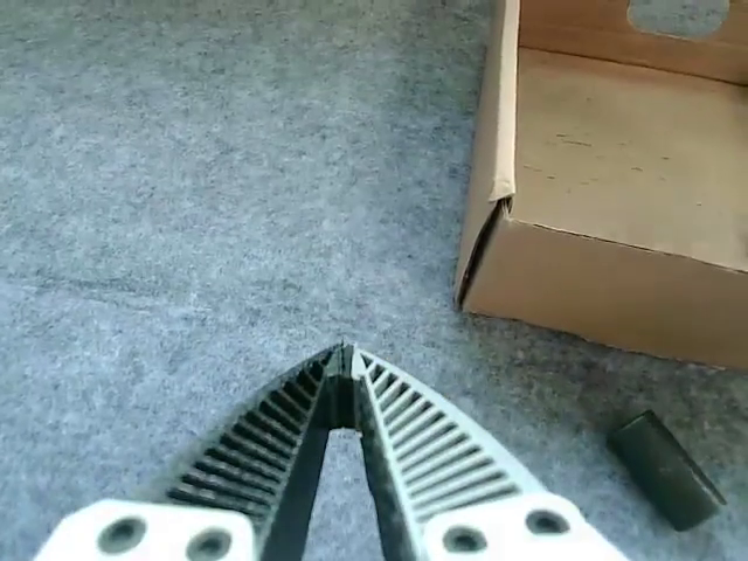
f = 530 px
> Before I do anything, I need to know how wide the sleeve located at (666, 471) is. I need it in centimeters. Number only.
1.8
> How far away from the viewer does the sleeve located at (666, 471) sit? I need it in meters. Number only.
0.158
